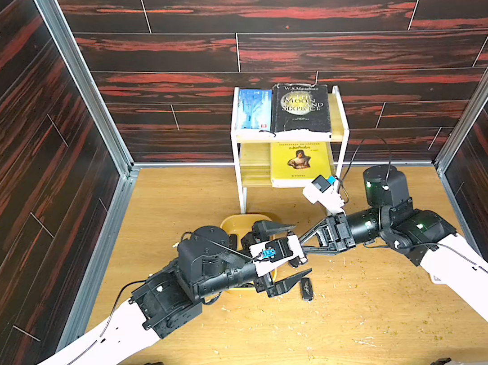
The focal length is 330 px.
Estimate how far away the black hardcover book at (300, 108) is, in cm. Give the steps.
Opposite edges: (271, 108), (330, 108)
Real size ≈ 15.7 cm
Apparent size = 330 − 271 = 59 px
Depth = focal length × real size ÷ apparent size = 330 × 15.7 ÷ 59 = 87.8 cm
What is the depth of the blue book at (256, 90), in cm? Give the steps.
Opposite edges: (239, 90), (272, 90)
Real size ≈ 9.3 cm
Apparent size = 272 − 239 = 33 px
Depth = focal length × real size ÷ apparent size = 330 × 9.3 ÷ 33 = 93.0 cm
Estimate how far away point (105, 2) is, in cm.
81.8
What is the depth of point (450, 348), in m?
0.836
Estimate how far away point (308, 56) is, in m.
0.919
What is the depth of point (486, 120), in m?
1.015
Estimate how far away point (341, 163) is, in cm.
89.5
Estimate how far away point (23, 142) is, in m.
0.752
